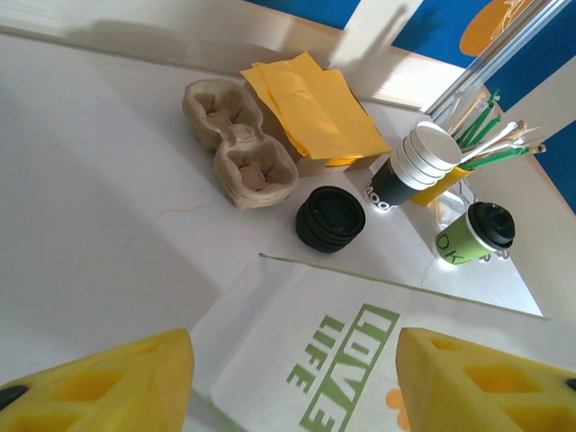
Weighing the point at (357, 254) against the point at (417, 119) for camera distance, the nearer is the point at (357, 254).
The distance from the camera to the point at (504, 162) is 32 inches.
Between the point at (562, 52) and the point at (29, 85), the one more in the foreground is the point at (29, 85).
